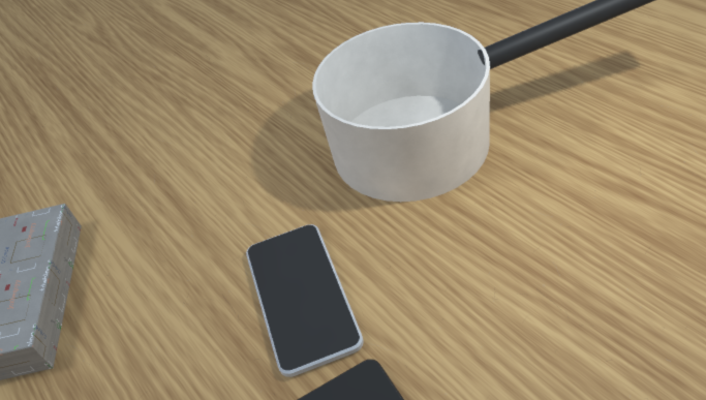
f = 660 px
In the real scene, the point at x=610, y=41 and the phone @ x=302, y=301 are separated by 0.476 metres, point to point.
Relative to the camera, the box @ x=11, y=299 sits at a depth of 0.594 metres.
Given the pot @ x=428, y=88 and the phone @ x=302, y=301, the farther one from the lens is the pot.
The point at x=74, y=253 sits 0.670 metres from the camera.
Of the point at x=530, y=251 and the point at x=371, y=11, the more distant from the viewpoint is the point at x=371, y=11.
